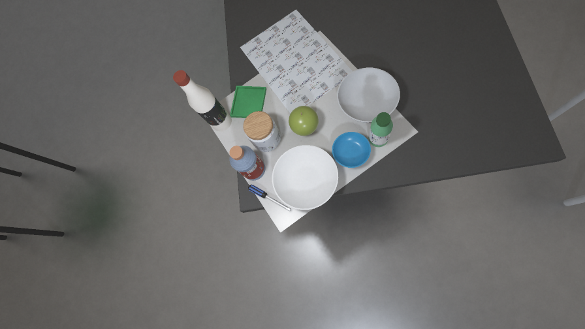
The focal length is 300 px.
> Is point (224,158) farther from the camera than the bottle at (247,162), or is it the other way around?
Point (224,158)
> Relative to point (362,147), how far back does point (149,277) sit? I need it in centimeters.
77.2 cm
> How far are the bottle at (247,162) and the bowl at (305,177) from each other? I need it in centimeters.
16.0 cm
